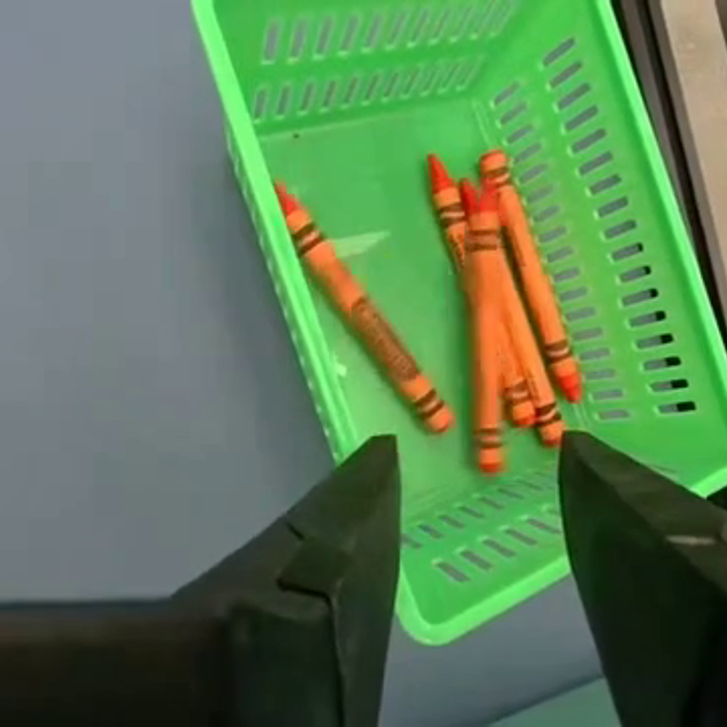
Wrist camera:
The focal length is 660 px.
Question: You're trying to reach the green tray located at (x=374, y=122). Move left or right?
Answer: left

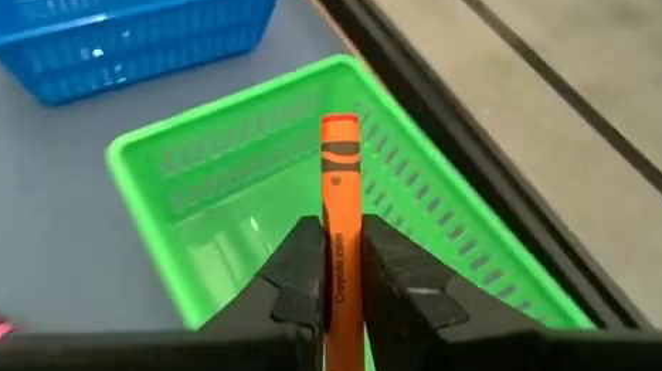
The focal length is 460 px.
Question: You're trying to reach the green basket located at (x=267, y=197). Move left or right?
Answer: left

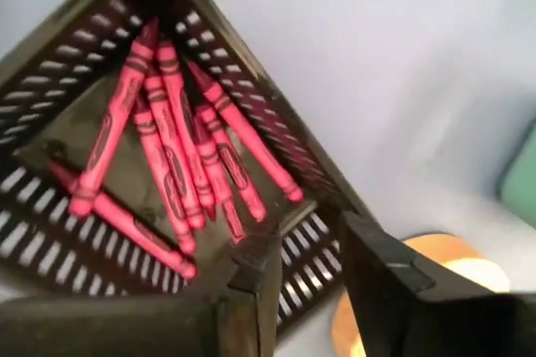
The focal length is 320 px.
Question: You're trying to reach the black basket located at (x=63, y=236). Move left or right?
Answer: left

